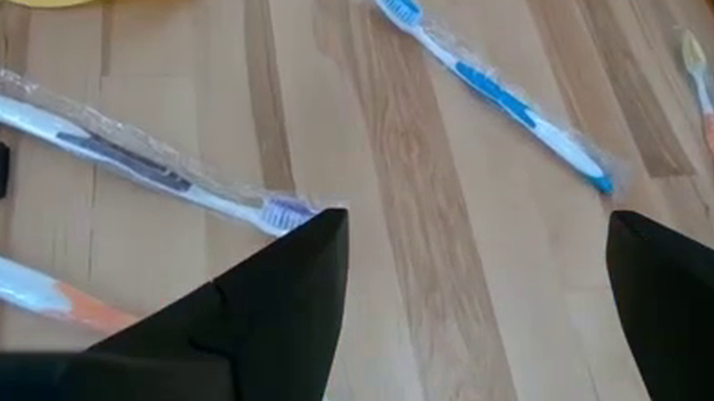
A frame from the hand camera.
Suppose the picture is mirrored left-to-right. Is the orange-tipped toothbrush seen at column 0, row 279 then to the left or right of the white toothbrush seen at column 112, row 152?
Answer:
right
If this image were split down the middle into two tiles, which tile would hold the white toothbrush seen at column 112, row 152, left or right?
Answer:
left
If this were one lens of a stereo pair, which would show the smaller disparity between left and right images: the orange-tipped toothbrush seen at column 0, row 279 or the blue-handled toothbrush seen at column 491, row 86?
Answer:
the blue-handled toothbrush
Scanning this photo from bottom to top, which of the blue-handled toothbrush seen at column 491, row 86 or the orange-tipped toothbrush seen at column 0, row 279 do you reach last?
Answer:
the blue-handled toothbrush
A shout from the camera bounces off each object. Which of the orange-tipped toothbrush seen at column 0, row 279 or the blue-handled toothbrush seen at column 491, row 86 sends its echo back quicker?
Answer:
the orange-tipped toothbrush
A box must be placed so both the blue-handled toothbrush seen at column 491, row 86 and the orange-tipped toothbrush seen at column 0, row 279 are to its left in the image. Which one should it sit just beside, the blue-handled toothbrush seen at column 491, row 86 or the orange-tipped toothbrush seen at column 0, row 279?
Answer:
the blue-handled toothbrush
